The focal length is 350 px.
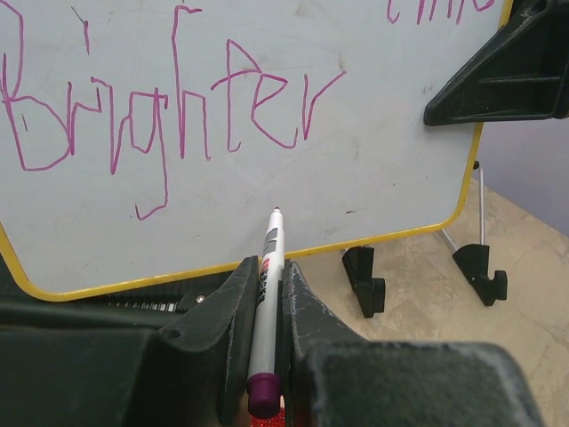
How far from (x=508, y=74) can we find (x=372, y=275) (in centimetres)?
22.0

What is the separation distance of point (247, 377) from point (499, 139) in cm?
62.1

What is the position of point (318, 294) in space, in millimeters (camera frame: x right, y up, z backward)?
(27, -75, -331)

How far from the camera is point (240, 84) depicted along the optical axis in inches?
6.99

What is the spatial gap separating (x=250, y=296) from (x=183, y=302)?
13.2 cm

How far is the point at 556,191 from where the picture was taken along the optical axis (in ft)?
1.777

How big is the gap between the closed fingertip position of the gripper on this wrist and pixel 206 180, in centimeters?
7.6

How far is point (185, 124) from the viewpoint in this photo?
17.9cm

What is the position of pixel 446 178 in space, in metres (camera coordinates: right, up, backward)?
(0.113, 0.027, -0.248)

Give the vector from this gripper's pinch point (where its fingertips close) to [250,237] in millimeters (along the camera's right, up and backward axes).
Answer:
(-18, 11, -74)

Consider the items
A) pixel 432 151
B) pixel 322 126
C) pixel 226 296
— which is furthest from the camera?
pixel 432 151

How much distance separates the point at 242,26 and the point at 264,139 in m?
0.057

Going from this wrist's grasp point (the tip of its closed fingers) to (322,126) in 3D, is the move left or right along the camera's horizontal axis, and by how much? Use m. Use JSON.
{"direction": "right", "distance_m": 0.027}

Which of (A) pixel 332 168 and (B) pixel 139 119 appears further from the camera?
(A) pixel 332 168

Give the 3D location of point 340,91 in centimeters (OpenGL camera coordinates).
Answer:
(2.8, 7.0, -19.4)

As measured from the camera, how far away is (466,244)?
440 mm

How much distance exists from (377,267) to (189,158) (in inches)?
10.02

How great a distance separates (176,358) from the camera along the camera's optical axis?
3.9 cm

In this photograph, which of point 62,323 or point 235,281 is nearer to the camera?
point 235,281

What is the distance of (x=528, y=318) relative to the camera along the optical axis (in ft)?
1.235

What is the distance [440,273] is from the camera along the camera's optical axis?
0.392 meters

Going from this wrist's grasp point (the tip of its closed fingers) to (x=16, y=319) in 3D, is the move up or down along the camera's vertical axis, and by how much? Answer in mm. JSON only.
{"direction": "down", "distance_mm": 35}

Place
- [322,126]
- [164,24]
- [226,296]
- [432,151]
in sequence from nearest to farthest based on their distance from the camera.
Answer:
[226,296], [164,24], [322,126], [432,151]

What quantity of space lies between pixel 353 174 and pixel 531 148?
1.560 feet

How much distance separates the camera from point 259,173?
7.99 inches

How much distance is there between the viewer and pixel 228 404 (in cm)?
6.6

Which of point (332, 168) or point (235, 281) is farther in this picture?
point (332, 168)
